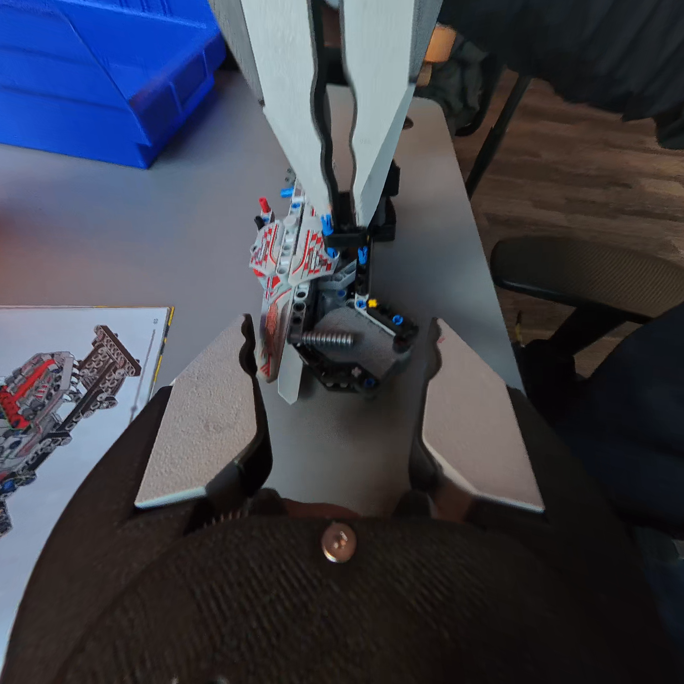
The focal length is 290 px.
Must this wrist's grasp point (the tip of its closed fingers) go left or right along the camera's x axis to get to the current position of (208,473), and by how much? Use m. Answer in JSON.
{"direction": "left", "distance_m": 0.030}

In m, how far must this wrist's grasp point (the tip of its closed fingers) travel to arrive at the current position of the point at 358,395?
0.059

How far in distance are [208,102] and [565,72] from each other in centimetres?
35.4

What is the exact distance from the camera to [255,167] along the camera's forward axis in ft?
0.934

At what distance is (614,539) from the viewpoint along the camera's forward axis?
54 millimetres

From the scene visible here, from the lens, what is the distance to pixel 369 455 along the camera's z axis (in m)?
0.167

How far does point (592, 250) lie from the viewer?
1.064 ft

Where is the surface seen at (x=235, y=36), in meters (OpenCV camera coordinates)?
(-0.041, -0.118, 0.111)

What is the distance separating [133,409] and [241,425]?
0.130 m

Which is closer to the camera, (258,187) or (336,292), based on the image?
(336,292)

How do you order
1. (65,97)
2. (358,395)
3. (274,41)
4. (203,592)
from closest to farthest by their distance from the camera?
(203,592) < (274,41) < (358,395) < (65,97)

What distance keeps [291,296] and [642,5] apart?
27.6 centimetres

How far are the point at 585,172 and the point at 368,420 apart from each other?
234.6 centimetres

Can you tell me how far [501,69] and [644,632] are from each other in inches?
47.31

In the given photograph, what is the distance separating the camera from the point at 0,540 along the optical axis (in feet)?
0.411

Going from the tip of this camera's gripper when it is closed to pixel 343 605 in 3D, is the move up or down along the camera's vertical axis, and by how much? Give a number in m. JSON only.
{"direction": "down", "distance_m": 0.054}

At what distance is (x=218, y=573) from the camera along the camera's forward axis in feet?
0.151

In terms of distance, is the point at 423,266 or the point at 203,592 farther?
the point at 423,266

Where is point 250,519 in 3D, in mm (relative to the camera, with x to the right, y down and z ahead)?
(-17, 33, 53)

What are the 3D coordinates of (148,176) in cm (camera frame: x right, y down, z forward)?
(-17.6, -15.1, 26.2)

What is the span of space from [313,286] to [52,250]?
0.209m

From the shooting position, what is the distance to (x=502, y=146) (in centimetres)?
174.7

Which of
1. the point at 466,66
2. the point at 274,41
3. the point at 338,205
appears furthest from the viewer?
the point at 466,66

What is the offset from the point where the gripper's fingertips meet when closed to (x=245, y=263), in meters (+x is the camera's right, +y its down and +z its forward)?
(-0.076, -0.047, 0.073)

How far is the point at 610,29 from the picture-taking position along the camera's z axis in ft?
0.604

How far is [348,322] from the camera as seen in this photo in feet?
0.493

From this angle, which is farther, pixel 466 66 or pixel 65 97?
pixel 466 66
